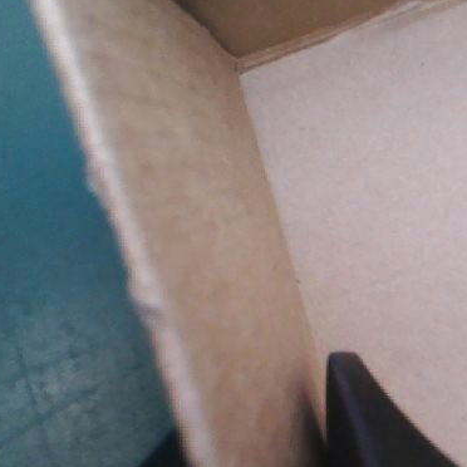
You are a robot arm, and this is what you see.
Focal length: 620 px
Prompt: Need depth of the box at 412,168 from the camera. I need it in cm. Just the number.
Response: 15.5

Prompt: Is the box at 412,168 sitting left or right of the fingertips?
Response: right

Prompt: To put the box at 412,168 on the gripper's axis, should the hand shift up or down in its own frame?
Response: up

